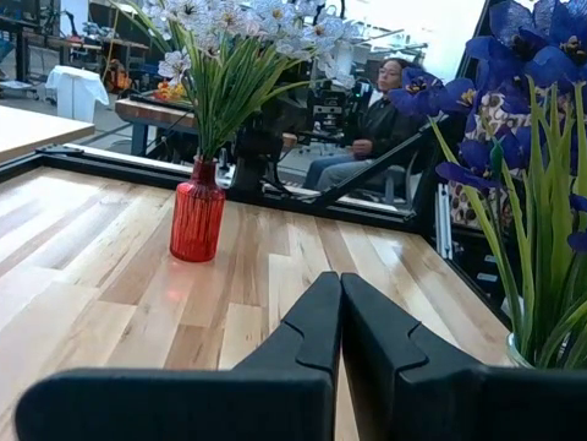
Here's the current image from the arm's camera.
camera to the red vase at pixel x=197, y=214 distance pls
Close to 19.1 inches.

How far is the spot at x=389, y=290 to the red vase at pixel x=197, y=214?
It's about 10.7 inches.

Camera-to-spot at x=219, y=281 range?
Close to 18.5 inches.

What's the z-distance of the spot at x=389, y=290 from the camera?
That's 21.1 inches.

